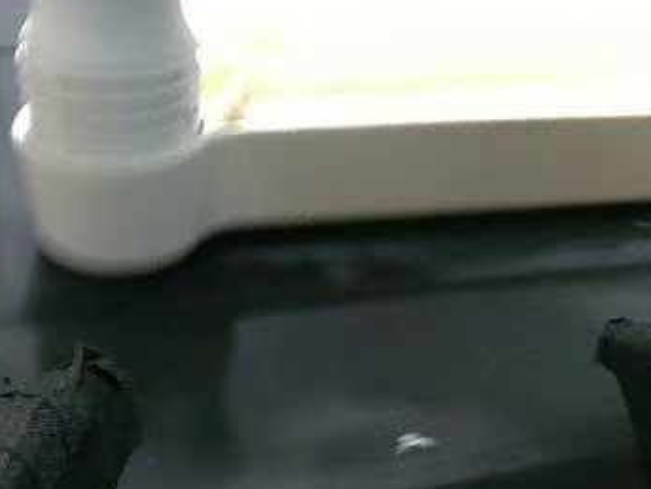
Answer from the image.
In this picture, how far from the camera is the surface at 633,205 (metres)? 0.284 m
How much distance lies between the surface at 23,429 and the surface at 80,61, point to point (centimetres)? 13.7 cm
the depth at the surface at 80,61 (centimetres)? 19.3 cm
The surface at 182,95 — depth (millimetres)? 207 mm
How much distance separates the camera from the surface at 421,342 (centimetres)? 21.1 cm
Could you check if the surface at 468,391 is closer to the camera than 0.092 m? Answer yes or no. No
